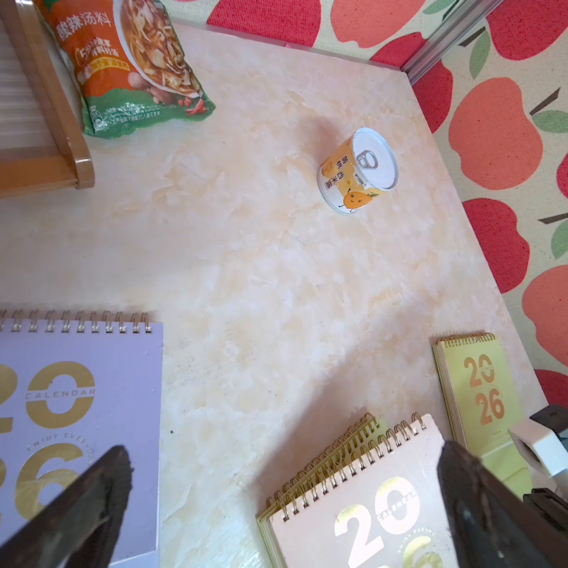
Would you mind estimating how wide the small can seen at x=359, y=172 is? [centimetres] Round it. About 7 centimeters.
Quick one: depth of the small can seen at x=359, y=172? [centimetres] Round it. About 35 centimeters.
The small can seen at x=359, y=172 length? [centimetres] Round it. About 9 centimeters.
